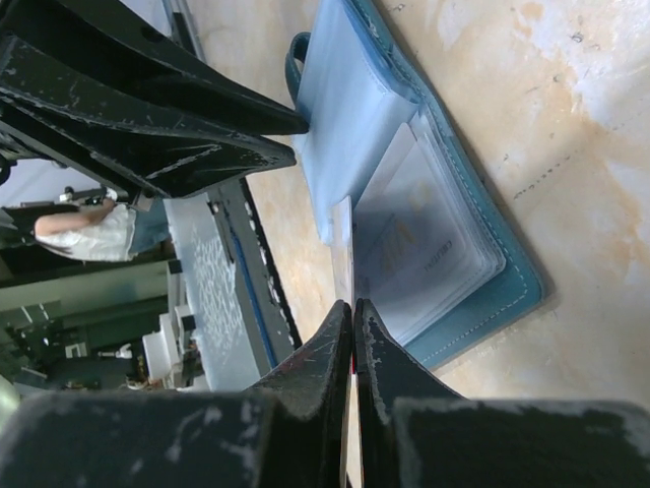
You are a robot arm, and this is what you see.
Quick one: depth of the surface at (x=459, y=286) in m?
0.132 meters
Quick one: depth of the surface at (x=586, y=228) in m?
0.104 meters
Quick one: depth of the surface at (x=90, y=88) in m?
0.183 meters
